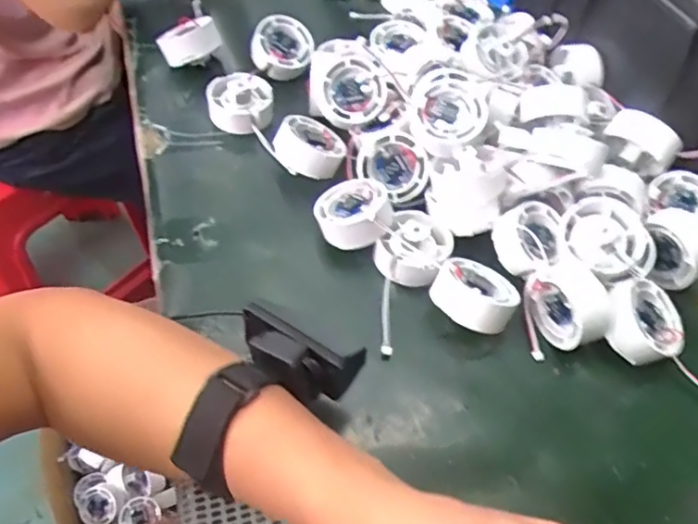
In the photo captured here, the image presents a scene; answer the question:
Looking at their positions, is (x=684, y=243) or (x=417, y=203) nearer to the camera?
(x=684, y=243)

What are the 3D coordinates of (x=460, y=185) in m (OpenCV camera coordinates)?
(0.082, -0.056, 0.423)

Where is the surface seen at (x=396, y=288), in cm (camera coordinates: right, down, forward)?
(3.4, 1.9, 41.4)

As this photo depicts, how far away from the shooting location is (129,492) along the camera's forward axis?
2.756 ft

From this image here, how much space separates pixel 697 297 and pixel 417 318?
0.21 m

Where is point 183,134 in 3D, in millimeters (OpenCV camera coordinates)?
(-149, -115, 521)

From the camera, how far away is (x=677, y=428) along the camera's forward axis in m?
0.36

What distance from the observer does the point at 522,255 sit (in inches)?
16.93

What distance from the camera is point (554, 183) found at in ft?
1.35

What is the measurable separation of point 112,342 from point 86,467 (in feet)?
2.22

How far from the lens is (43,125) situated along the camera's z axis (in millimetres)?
789

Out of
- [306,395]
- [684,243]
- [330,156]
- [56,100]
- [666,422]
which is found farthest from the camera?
[56,100]

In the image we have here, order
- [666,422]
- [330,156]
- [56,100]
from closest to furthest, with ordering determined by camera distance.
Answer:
[666,422]
[330,156]
[56,100]

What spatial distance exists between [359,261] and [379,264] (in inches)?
0.65

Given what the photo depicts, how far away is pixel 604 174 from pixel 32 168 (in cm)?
77.5

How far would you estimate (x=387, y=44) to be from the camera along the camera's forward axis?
1.864 feet

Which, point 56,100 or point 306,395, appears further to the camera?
point 56,100

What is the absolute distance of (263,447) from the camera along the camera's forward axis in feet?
0.87

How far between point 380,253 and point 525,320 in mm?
113

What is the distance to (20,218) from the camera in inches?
34.90

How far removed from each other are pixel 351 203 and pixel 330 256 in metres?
0.04

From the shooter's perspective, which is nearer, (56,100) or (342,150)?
(342,150)

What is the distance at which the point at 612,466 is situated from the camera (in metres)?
0.34
